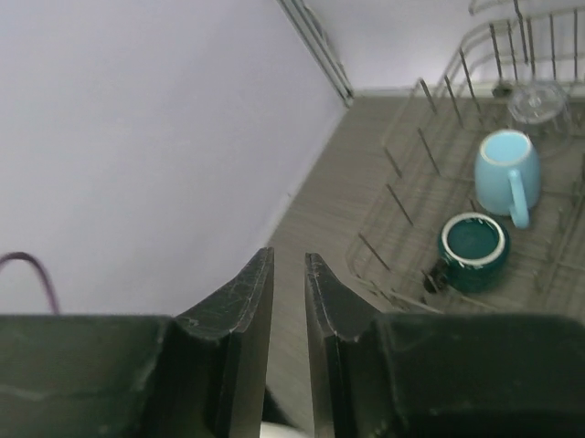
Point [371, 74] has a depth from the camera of 34.0 inches.
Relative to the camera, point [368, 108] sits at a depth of 33.1 inches.
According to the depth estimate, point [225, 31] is 27.3 inches from the camera.
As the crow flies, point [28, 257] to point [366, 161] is 25.1 inches.
